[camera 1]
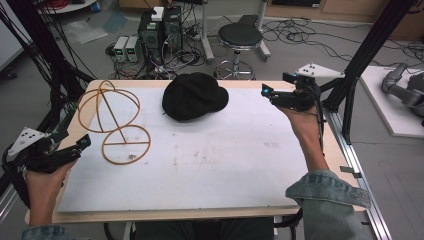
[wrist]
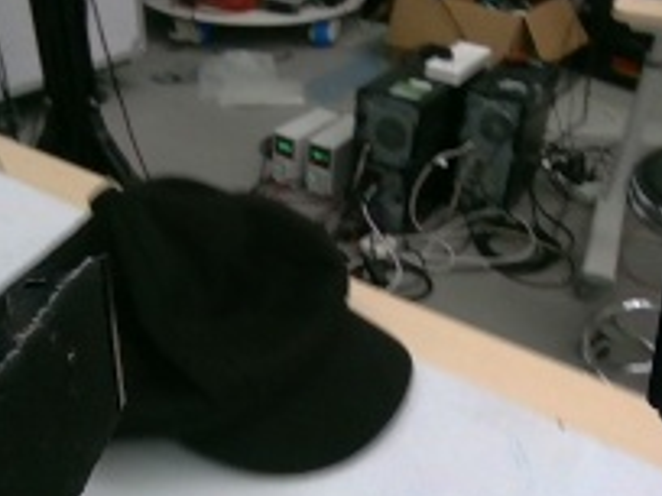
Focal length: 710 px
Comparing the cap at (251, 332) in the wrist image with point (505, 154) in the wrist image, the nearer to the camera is the cap at (251, 332) in the wrist image.
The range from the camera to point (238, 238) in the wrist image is 416mm.
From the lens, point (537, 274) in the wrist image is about 1689mm away.
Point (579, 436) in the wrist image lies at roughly 421mm from the camera.
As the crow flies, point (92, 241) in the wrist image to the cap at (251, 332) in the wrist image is 108mm.
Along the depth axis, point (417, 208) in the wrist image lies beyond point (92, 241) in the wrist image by 1358mm.
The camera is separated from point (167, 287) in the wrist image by 380mm.
